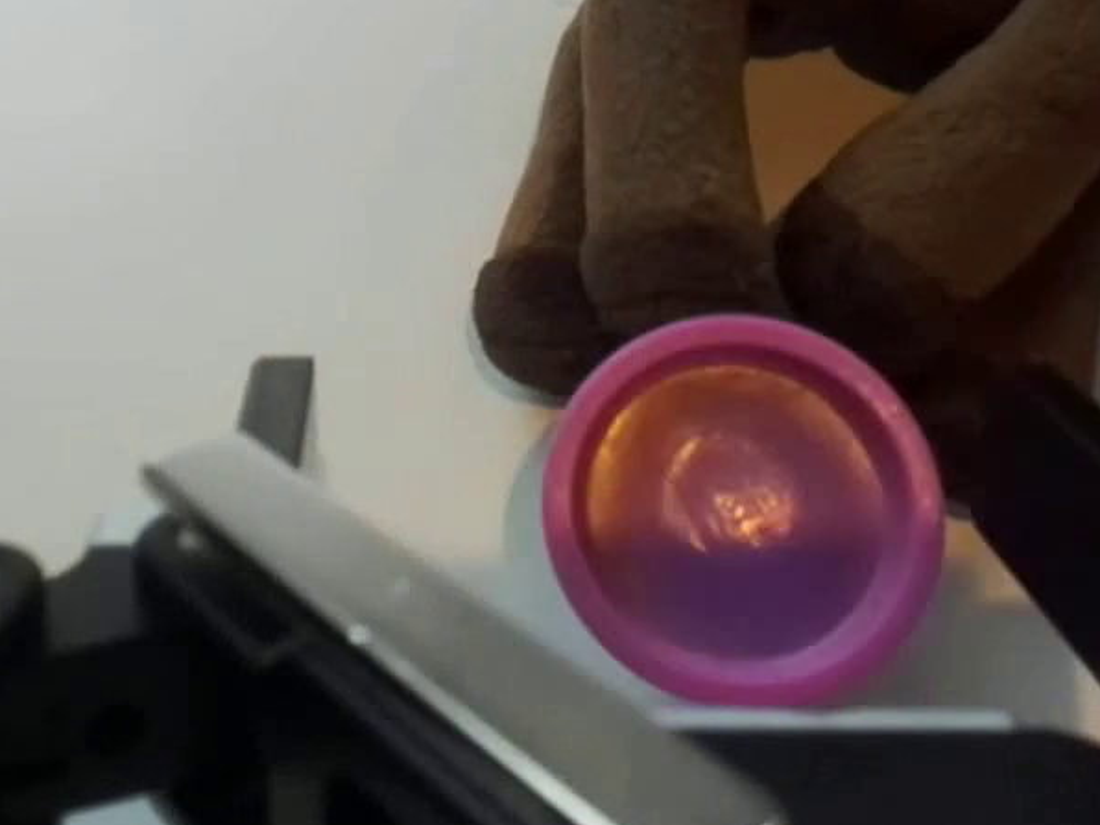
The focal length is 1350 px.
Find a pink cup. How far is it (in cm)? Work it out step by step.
Pixel: (742, 497)
Edges: (543, 511), (942, 511)
Size in the image = 942 - 543 = 399 px
True size ≈ 4.8 cm
Distance from the camera = focal length × true size / size in the image = 1350 × 4.8 / 399 = 16.2 cm
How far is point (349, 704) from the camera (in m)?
0.086
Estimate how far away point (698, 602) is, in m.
0.167
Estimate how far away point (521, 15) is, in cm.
25.7
